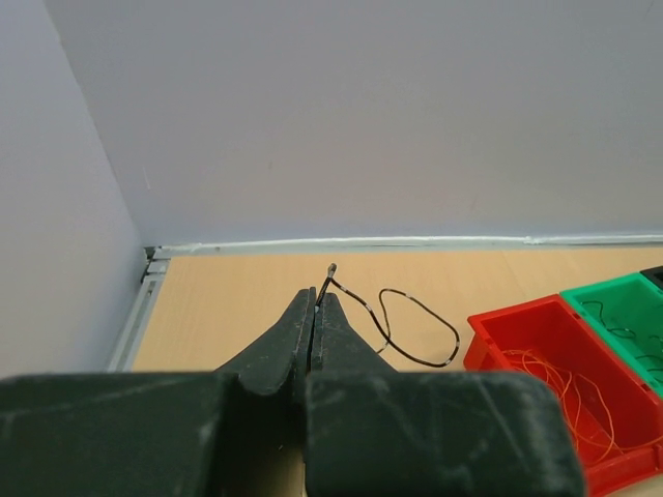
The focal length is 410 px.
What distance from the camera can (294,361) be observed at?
0.274 ft

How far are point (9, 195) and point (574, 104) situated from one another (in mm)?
634

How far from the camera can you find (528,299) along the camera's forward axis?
553 millimetres

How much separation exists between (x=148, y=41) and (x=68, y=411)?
1.678 feet

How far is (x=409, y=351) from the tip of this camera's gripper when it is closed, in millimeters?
364

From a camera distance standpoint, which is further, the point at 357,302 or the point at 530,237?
the point at 530,237

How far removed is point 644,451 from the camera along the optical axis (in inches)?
14.06

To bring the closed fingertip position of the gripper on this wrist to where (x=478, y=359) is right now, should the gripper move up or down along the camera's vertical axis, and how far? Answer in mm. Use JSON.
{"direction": "down", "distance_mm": 95}

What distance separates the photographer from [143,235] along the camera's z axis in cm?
61.7

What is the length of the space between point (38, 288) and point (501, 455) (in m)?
0.47

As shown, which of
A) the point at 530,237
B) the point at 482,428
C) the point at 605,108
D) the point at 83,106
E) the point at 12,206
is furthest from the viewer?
the point at 530,237

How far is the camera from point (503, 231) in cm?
65.4

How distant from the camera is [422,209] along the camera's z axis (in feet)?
2.03

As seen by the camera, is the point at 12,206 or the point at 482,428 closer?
the point at 482,428

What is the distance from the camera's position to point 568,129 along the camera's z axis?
0.54m

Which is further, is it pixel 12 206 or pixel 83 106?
pixel 83 106

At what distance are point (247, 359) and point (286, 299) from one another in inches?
18.17

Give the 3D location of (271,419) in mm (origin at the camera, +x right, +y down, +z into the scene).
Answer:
(-7, 20, 48)

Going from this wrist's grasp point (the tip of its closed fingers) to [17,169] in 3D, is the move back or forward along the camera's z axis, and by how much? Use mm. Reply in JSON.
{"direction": "forward", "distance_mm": 216}

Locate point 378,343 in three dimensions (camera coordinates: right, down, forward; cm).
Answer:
(5.4, 10.8, 49.4)

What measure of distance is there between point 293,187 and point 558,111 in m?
0.37

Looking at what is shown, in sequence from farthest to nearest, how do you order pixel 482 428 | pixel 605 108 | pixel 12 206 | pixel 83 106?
1. pixel 605 108
2. pixel 83 106
3. pixel 12 206
4. pixel 482 428

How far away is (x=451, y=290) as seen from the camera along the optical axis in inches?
22.10

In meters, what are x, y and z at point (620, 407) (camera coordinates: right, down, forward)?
(0.278, 0.149, 0.390)

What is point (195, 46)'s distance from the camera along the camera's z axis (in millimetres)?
447

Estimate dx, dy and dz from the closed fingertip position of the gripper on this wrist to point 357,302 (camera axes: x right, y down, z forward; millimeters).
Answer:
(37, 48, 391)

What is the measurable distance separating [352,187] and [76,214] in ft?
1.14
